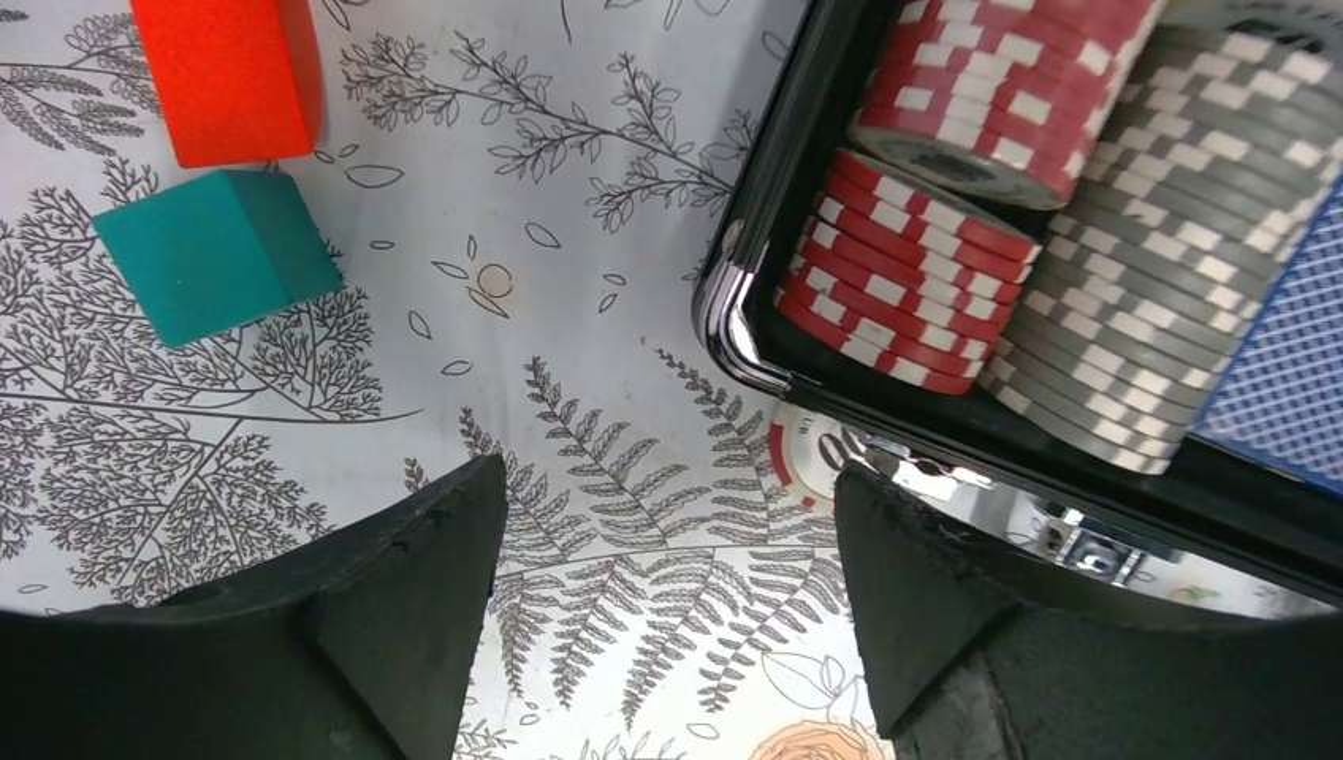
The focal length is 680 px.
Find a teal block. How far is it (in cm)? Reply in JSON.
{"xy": [216, 249], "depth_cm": 11.8}
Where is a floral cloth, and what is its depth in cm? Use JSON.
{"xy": [515, 178], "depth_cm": 14.3}
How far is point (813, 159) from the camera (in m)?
0.119
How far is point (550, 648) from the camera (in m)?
0.172
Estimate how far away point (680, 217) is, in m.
0.147
